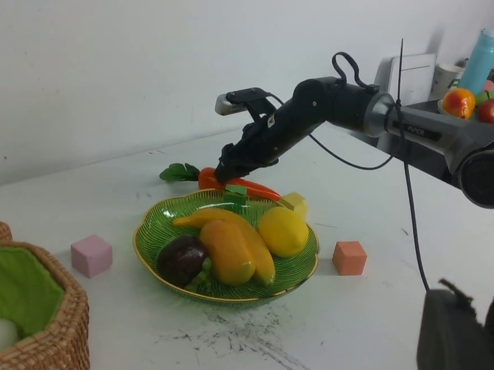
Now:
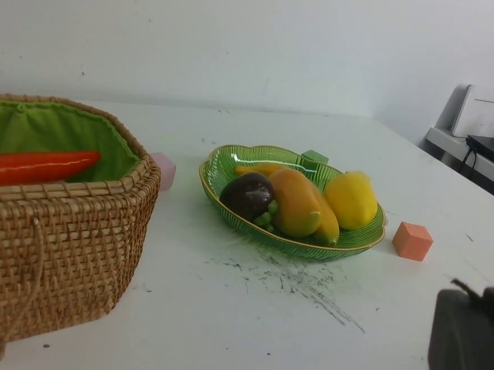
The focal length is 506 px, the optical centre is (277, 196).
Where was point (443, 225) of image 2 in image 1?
[380, 225]
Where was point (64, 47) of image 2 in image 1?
out of view
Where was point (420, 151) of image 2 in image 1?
[356, 141]
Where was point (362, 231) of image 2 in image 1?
[299, 259]
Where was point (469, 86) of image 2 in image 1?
[393, 59]
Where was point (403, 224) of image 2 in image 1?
[338, 244]
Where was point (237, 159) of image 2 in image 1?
[170, 215]
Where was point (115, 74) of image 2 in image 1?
[38, 147]
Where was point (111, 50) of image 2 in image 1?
[28, 128]
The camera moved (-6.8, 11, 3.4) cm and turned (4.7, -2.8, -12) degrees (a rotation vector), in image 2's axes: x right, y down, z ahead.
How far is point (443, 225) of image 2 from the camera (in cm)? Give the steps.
Match in image 1: (380, 225)
Lens distortion: small
Corrected for the turn = (380, 225) rotated by (-4.7, 2.8, 12) degrees = (394, 291)
Disparity in y = 291 - 225 = 66 px
Pixels from centre = 291 - 196 = 95 px
Depth = (focal length * move down - pixels from centre * move ahead) / disparity = (506 * 11 - 95 * 3.4) / 66 = (5566 - 323) / 66 = 5243 / 66 = 79.4 cm
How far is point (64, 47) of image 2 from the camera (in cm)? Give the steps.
Match in image 1: out of view, so can't triangulate
Depth by eye: about 74.2 cm
